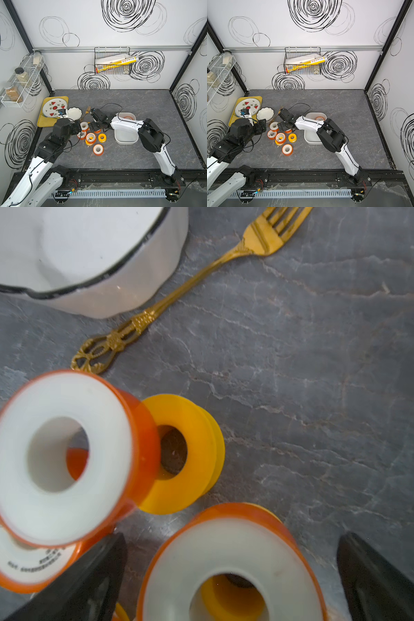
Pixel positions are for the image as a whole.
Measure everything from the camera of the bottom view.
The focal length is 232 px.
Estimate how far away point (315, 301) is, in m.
0.145
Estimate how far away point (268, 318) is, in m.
0.148
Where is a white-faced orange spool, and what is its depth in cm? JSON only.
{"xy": [230, 564], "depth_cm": 9.5}
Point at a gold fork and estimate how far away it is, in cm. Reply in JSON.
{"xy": [261, 237], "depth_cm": 15.2}
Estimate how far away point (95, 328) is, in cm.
16.4
